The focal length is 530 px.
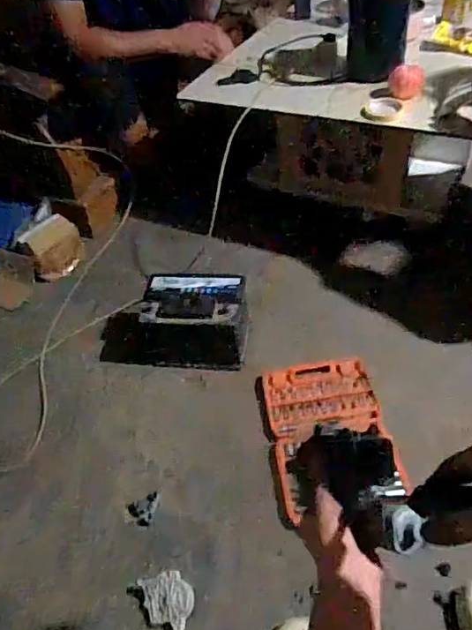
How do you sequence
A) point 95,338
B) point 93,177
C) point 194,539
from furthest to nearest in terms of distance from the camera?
point 93,177 > point 95,338 > point 194,539

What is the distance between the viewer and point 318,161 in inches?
62.18

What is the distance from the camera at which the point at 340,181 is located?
1.610m

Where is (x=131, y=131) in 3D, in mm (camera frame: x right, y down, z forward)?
(-327, -570, 1675)

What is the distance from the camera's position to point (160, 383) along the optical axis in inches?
52.77

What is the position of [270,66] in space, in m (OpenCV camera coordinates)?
(0.094, -0.674, 1.458)

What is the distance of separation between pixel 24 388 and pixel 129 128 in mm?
853

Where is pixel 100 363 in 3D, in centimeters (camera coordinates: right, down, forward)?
(-36.2, 12.8, 140.6)

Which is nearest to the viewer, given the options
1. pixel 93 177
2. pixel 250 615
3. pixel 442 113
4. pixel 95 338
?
pixel 250 615

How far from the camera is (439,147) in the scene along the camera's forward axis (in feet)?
5.756

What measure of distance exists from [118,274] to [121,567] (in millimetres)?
1017

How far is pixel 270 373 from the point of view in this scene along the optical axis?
4.219 ft

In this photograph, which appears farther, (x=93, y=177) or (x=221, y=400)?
(x=93, y=177)

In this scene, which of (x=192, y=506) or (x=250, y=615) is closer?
(x=250, y=615)

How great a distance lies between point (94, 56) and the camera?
59.55 inches

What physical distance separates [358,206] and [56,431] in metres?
1.090

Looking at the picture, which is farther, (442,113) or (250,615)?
(442,113)

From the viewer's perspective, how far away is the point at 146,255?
1826mm

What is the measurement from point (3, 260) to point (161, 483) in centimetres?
92.2

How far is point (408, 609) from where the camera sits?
0.921 metres

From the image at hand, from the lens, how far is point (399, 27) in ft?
4.264

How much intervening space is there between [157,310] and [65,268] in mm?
601

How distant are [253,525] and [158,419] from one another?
13.81 inches
